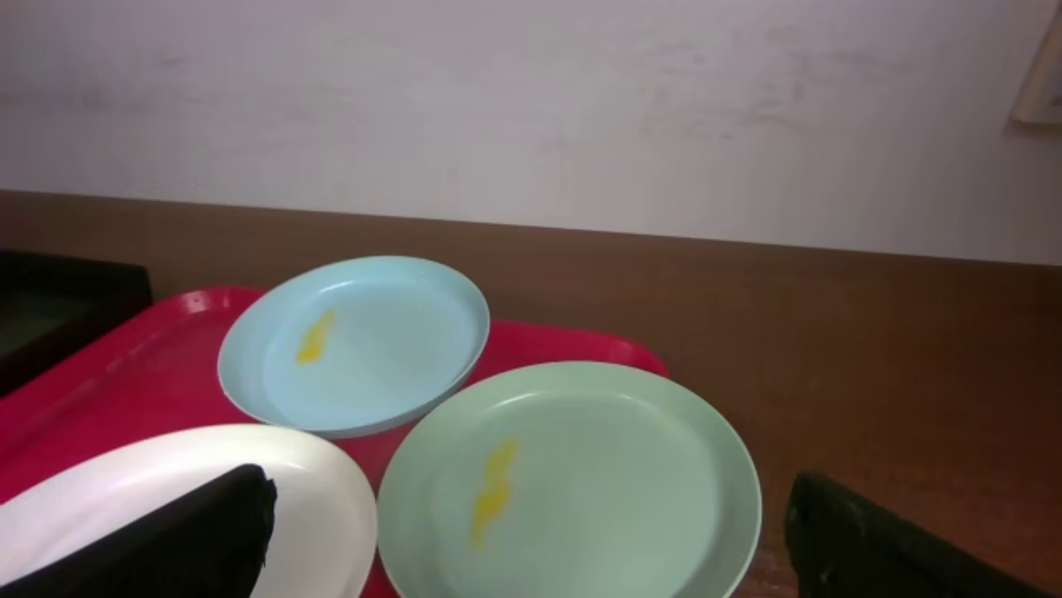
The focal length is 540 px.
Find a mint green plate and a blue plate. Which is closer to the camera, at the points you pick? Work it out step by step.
Mint green plate: at (569, 490), depth ≈ 28.8 cm
Blue plate: at (352, 348), depth ≈ 39.8 cm
Comparison: 28.8 < 39.8
Closer: mint green plate
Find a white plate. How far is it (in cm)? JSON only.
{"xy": [108, 490], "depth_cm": 27.9}
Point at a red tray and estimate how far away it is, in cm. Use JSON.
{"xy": [130, 391], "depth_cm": 37.2}
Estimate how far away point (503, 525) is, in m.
0.272
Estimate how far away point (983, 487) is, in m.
0.307
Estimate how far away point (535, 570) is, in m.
0.250
